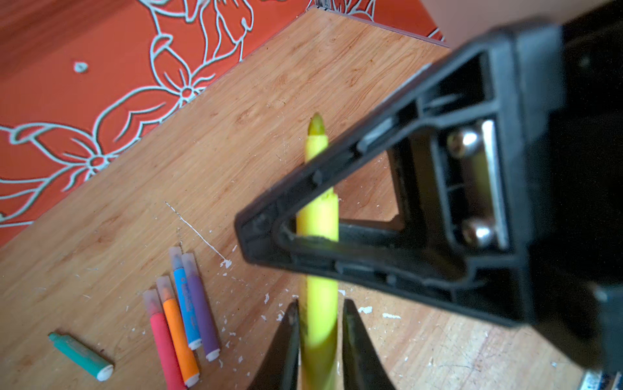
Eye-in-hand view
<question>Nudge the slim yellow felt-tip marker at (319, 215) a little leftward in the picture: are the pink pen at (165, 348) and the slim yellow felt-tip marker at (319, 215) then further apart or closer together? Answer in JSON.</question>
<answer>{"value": "closer together"}</answer>
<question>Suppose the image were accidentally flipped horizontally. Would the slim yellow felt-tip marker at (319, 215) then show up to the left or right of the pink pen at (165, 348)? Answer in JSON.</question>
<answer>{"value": "left"}</answer>
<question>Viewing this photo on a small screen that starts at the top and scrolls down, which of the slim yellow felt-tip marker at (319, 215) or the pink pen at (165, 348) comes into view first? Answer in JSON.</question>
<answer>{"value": "the slim yellow felt-tip marker"}</answer>
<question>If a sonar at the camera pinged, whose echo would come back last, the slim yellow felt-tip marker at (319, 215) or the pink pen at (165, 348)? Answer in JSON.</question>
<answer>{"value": "the pink pen"}</answer>
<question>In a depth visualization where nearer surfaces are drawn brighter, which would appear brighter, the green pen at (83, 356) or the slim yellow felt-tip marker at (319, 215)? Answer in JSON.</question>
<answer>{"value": "the slim yellow felt-tip marker"}</answer>
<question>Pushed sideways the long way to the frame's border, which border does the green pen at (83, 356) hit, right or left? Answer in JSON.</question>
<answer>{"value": "right"}</answer>
